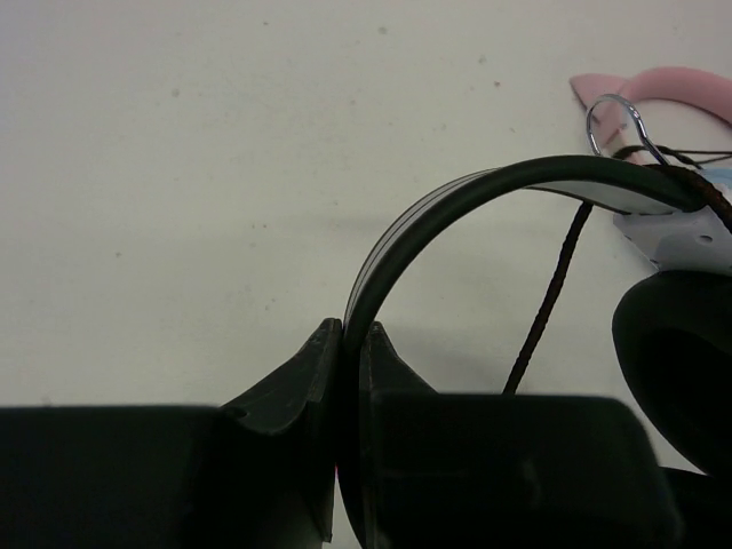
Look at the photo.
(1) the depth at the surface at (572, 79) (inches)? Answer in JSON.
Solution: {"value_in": 15.4}
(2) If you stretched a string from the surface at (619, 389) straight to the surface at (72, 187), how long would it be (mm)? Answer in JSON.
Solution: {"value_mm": 394}
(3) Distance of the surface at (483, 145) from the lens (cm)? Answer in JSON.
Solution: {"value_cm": 35.5}
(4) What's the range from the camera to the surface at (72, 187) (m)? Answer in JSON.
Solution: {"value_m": 0.292}
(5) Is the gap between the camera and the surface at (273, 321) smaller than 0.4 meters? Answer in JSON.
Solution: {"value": true}
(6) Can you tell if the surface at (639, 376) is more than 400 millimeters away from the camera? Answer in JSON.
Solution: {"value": false}
